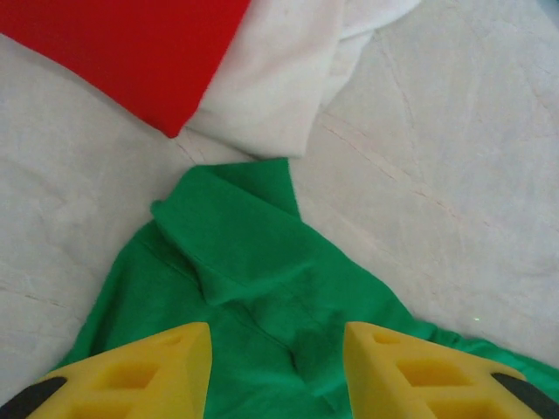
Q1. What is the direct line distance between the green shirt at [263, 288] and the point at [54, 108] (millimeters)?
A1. Close to 108mm.

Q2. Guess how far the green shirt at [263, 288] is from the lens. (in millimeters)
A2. 151mm or so.

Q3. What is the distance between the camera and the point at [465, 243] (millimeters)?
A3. 214mm.

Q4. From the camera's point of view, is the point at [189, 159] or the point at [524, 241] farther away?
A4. The point at [524, 241] is more distant.

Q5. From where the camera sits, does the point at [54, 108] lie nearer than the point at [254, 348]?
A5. yes

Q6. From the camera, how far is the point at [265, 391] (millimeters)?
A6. Estimated at 165mm.

